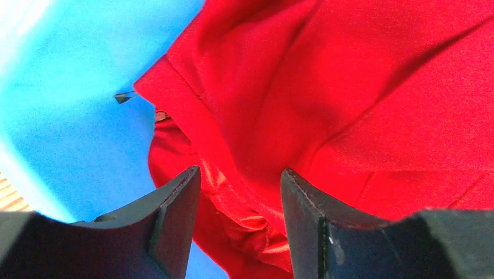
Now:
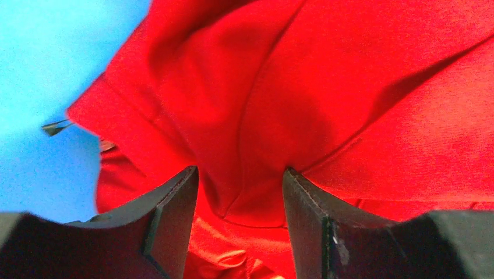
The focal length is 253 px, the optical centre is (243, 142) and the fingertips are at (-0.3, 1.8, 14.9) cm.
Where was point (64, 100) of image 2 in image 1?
[134, 74]
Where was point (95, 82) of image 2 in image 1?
[158, 61]
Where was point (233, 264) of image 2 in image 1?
[256, 228]
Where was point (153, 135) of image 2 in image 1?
[199, 108]
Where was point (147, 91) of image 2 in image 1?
[196, 71]
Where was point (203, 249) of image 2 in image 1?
[230, 211]
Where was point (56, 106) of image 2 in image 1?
[127, 78]
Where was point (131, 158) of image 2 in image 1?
[180, 127]
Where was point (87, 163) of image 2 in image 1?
[145, 129]
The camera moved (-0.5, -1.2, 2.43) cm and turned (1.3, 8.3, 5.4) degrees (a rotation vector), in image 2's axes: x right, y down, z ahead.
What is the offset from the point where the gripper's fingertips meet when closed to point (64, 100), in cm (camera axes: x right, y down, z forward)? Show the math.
Same point in image 1: (134, 74)
Lens distortion: small
Without the rotation = (134, 74) rotated by (-1.3, -8.3, -5.4) degrees = (82, 88)
Disparity in x = 82 - 64 = 18 px
Pixels from centre = 82 - 243 = -161 px
Depth = (focal length · move right - pixels from centre · move ahead) / disparity = (253 · (-0.5) - (-161) · 2.43) / 18 = (-126.5 - (-391.23)) / 18 = 264.73 / 18 = 14.7 cm
Right of the camera = (x - centre x) · depth / focal length = (64 - 243) · 14.7 / 253 = -10.4 cm
Down from the camera = (y - centre y) · depth / focal length = (100 - 142) · 14.7 / 253 = -2.4 cm
Offset = (right, down, depth) - fingertips = (-10.4, -2.4, 14.7) - (-0.3, 1.8, 14.9) = (-10.1, -4.2, -0.2) cm
Between the fingers? no
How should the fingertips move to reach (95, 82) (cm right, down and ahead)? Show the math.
Same point in image 1: (158, 61)
Lens distortion: small, but the parallax is too slight for a reliable depth
Estimated depth ≈ 15.4 cm
Right of the camera ≈ -9.2 cm
Down from the camera ≈ -3.7 cm
Offset = (right, down, depth) - fingertips = (-9.2, -3.7, 15.4) - (-0.3, 1.8, 14.9) = (-8.9, -5.5, 0.5) cm
Between the fingers? no
